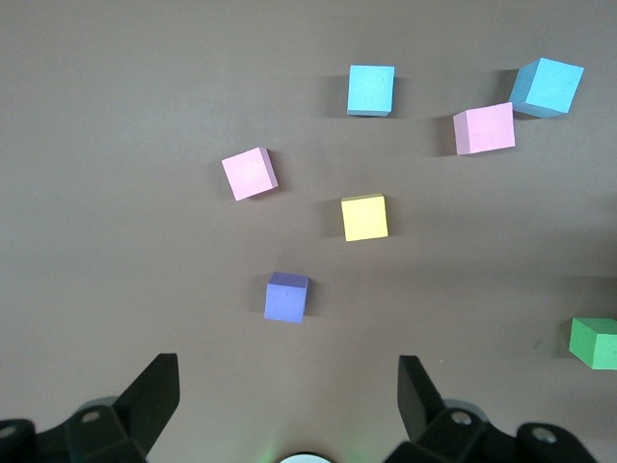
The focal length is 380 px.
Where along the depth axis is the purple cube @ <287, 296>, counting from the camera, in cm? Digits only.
58
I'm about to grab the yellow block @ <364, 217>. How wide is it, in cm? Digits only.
6
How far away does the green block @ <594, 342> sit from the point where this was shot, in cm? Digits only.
57
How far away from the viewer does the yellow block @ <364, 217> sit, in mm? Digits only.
549
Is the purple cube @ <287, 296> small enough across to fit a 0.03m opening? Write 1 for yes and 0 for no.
0
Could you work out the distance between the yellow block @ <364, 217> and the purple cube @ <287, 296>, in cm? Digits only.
17
